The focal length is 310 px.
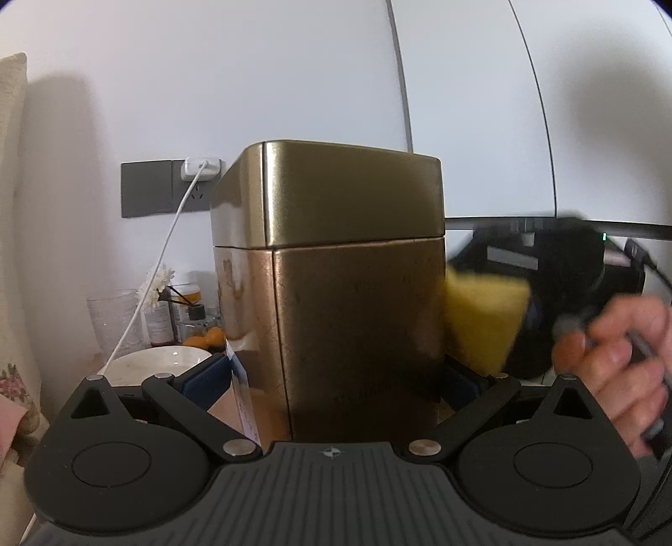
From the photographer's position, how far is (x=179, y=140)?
16.43 inches

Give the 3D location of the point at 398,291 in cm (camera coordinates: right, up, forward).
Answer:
(1.7, -0.4, 9.4)

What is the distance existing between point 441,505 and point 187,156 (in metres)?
0.520

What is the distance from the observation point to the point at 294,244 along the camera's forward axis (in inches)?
3.11

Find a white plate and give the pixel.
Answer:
(160,366)

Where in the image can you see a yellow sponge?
(483,315)

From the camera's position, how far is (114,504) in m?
0.034

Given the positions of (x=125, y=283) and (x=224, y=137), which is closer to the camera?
(x=125, y=283)

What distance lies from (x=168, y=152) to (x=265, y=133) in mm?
175

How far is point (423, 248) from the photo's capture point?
0.097m

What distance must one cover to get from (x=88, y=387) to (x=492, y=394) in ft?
0.397

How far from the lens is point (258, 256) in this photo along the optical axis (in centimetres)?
7.8

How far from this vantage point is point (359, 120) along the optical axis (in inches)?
24.67

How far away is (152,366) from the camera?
0.976ft

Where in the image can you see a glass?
(111, 319)

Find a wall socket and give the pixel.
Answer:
[164,189]

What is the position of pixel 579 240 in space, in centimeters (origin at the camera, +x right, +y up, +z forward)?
(13.0, 2.1, 13.6)

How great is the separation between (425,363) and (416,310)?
2.0 centimetres

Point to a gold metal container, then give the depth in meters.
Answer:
[349,303], 0.087 meters

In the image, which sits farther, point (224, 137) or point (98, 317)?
point (224, 137)

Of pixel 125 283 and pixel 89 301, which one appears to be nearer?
pixel 89 301

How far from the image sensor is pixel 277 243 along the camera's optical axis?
77 millimetres
